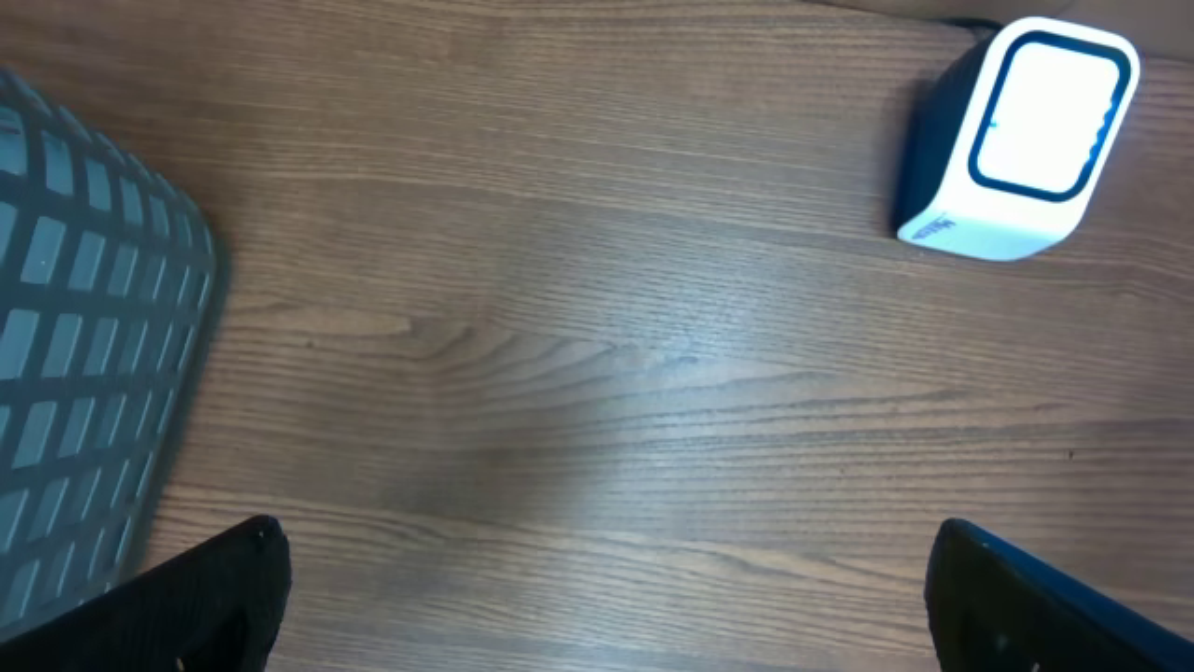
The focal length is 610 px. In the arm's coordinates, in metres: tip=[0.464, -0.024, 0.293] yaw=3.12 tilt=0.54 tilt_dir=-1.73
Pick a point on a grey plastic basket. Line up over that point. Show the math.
Grey plastic basket: pixel (109, 251)
Spot straight below the gripper: (561, 427)
Offset right in the picture ≈ -0.203 m
Offset up in the picture ≈ 0.084 m
Picture right, in the arm's axes = (cos(yaw), sin(yaw)) = (cos(3.12), sin(3.12)) = (-1.000, 0.022)
Picture up, in the arm's axes = (-sin(yaw), cos(yaw)) = (-0.022, -1.000)
Move = offset right × picture right + offset up × picture up = -0.203 × (-1.000, 0.022) + 0.084 × (-0.022, -1.000) = (0.201, -0.088) m
Goal = tip + move = (0.464, -0.024) + (0.201, -0.088) = (0.665, -0.112) m
Distance to move = √(0.201² + (-0.088)²) = 0.219 m
Lined up before the move (within 0.02 m)? 0.219 ≥ 0.02, so no
